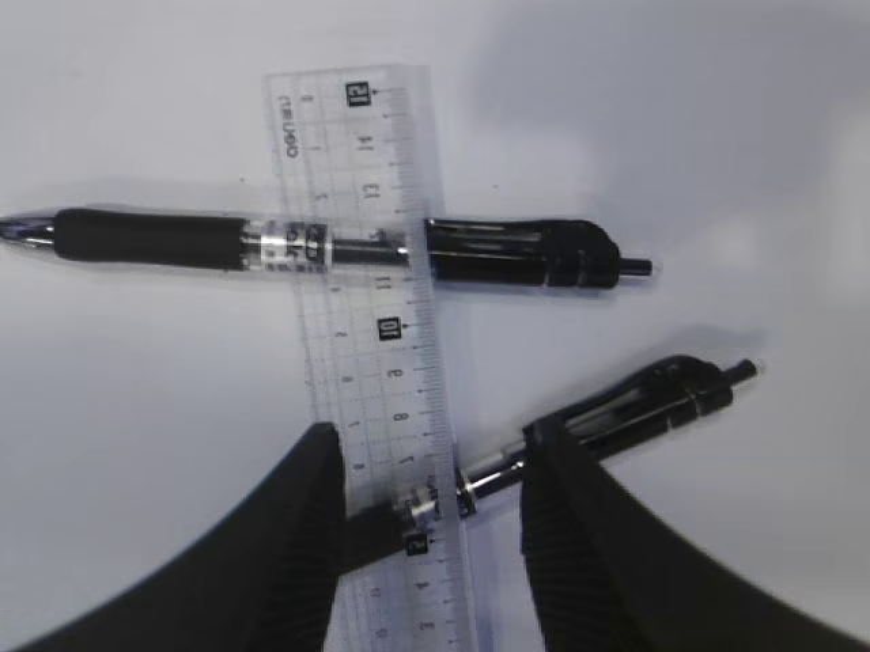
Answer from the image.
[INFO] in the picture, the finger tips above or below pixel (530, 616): above
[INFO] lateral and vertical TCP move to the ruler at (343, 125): left by 1 inch, then up by 2 inches
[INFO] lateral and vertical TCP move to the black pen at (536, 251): right by 1 inch, then up by 1 inch
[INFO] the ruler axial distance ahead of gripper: 2 inches
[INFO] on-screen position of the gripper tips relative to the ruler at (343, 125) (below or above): below
